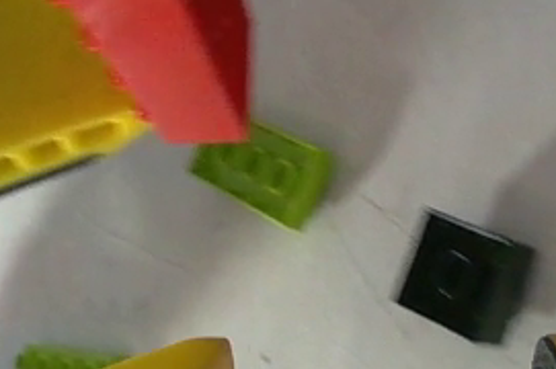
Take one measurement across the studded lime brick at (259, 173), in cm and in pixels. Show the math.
Actual size ≈ 3.1 cm
Edges: (245, 202), (281, 131)
Apparent size = √((281 − 245)² + (202 − 131)²) = 80 px
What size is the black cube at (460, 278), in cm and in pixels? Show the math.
Actual size ≈ 3.5 cm
Edges: (413, 260), (522, 302)
Apparent size = √((522 − 413)² + (302 − 260)²) = 117 px
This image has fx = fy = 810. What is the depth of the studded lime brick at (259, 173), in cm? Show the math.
Depth = focal length × actual size ÷ apparent size = 810 × 3.1 ÷ 80 = 31.4 cm
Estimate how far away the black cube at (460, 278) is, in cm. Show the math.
Depth = focal length × actual size ÷ apparent size = 810 × 3.5 ÷ 117 = 24.2 cm
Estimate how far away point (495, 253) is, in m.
0.235
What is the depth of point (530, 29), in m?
0.280
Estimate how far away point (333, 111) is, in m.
0.319
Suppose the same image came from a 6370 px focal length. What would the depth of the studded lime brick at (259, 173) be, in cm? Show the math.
Depth = focal length × actual size ÷ apparent size = 6370 × 3.1 ÷ 80 = 246.8 cm
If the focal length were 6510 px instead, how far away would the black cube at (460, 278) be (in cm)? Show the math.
Depth = focal length × actual size ÷ apparent size = 6510 × 3.5 ÷ 117 = 194.7 cm
